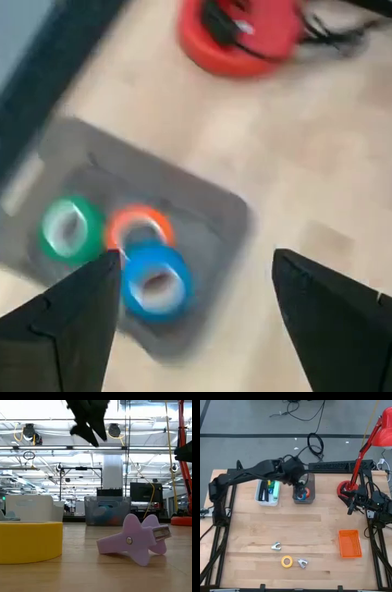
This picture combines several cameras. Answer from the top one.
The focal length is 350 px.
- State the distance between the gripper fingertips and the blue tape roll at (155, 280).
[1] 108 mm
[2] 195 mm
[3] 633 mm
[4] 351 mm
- [2]
